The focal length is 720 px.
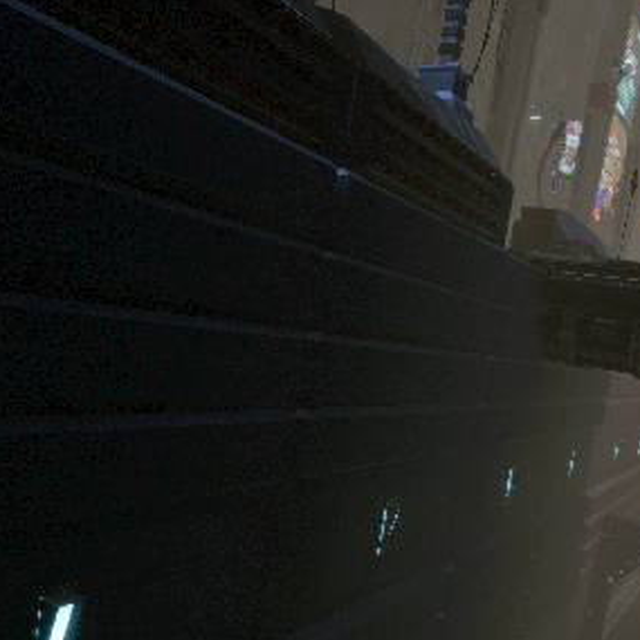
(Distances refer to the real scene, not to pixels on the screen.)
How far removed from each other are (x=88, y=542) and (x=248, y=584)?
2640 millimetres

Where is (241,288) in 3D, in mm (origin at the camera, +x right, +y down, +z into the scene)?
(-764, -281, 7016)

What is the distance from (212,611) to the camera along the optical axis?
764cm

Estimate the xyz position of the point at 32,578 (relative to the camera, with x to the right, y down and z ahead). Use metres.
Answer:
(-2.33, 2.10, 5.63)

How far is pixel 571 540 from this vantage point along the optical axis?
21518 millimetres

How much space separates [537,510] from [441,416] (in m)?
8.53

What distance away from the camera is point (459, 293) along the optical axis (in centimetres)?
1159

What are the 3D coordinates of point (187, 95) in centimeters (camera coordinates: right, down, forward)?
(-110, -183, 613)

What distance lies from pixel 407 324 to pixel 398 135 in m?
2.67

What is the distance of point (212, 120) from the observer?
6405mm

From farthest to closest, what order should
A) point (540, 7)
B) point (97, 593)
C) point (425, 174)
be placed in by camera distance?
1. point (540, 7)
2. point (425, 174)
3. point (97, 593)

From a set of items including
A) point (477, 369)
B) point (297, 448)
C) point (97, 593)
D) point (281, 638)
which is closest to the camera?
point (97, 593)

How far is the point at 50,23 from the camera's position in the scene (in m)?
5.05

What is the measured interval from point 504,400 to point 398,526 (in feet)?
15.6

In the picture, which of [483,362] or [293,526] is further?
[483,362]

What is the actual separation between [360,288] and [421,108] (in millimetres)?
3288

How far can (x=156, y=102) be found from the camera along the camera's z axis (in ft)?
19.2

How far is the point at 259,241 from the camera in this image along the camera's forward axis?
23.5 feet

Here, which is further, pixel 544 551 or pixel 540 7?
pixel 540 7

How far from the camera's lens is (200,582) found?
7414mm

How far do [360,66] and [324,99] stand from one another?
85cm

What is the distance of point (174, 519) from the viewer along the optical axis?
6.94 meters

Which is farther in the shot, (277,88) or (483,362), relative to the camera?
(483,362)
